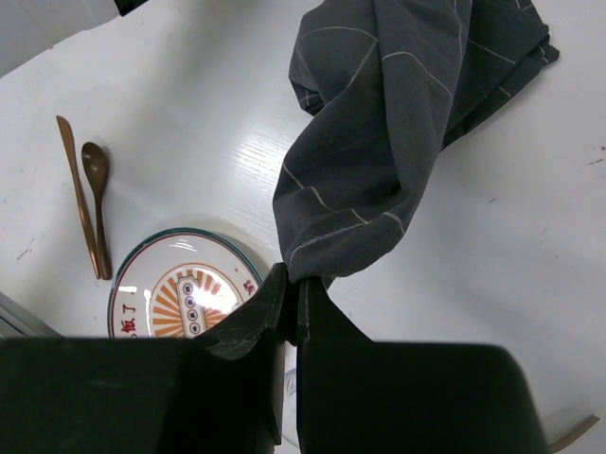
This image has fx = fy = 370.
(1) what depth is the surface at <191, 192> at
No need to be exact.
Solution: 0.40 meters.
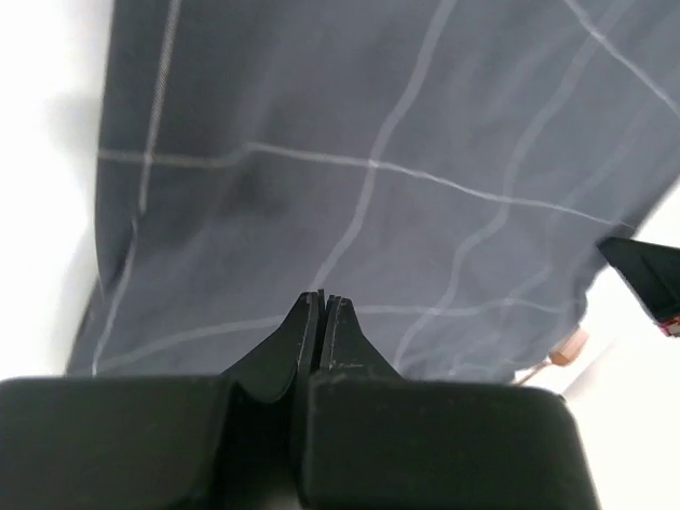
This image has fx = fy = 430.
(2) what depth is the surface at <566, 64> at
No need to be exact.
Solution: 0.20 meters.
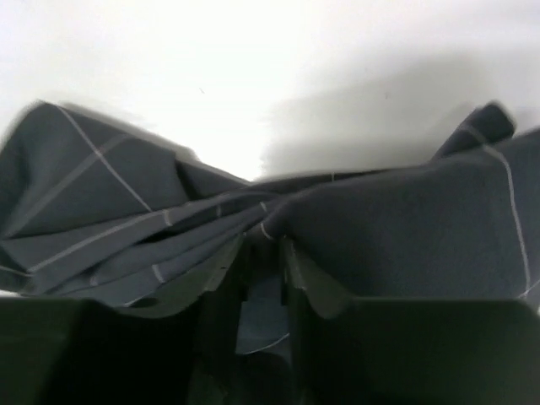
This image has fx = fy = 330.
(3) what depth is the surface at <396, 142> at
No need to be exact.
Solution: 0.18 meters.
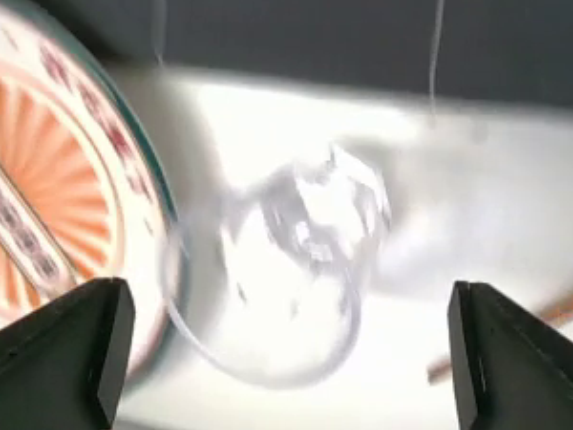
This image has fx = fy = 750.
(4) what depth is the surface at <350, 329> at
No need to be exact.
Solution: 0.30 meters.
